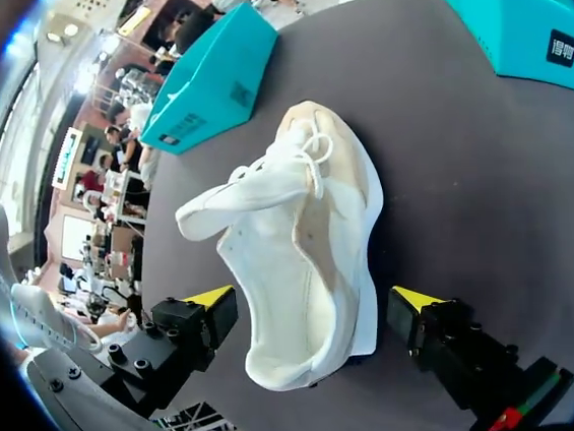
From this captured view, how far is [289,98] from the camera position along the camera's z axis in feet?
1.049

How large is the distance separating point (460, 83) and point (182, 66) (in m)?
0.764

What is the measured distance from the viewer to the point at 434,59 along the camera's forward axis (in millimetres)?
175

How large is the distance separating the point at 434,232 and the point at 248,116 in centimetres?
35.7

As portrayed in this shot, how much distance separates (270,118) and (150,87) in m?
4.782

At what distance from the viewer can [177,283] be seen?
0.456 meters

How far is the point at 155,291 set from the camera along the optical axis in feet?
1.845

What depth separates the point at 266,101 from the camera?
0.355 metres

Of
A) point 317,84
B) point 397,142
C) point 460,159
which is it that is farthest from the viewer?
point 317,84

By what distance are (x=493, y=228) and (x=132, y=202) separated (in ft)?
9.622

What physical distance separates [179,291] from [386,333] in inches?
17.82

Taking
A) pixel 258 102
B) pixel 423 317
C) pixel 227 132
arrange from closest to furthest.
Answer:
pixel 423 317 < pixel 258 102 < pixel 227 132

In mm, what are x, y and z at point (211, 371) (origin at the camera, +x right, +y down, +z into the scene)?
(-168, 321, 339)

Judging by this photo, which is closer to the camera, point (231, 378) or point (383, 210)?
point (383, 210)

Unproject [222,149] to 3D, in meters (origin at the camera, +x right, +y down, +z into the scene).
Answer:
(-0.133, -0.132, 0.411)

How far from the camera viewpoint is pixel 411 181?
186mm

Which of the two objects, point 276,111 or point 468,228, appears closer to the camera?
point 468,228

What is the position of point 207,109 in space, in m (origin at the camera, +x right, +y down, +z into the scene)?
(-0.151, -0.192, 0.341)

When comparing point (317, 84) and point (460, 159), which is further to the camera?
point (317, 84)

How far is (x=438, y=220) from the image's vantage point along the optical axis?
0.164 m

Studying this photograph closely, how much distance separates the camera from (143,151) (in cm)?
182.1

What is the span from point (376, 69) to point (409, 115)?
0.098 m

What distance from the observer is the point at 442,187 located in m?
0.165
